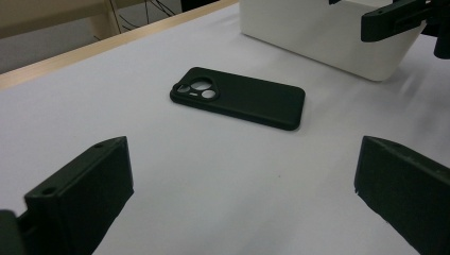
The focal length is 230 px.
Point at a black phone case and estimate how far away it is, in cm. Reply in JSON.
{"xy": [263, 102], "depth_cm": 28.3}
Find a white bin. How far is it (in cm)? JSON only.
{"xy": [313, 28], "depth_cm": 33.6}
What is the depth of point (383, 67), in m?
0.308
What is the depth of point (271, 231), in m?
0.183
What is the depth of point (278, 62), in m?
0.371
